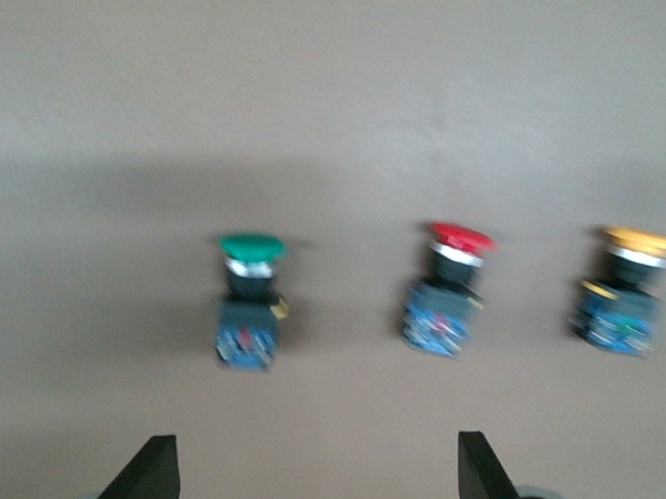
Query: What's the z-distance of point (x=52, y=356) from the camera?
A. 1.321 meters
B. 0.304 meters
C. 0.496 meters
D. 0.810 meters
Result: B. 0.304 meters
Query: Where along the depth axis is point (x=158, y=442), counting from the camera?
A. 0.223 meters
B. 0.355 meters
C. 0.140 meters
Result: C. 0.140 meters
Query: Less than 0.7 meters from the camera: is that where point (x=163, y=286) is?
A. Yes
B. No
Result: A. Yes
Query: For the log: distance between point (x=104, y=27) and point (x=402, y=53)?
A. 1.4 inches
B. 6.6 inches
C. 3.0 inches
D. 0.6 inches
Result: B. 6.6 inches
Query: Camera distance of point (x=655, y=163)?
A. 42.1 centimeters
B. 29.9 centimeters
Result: B. 29.9 centimeters
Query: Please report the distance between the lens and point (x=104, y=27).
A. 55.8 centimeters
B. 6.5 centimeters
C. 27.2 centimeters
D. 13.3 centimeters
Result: C. 27.2 centimeters
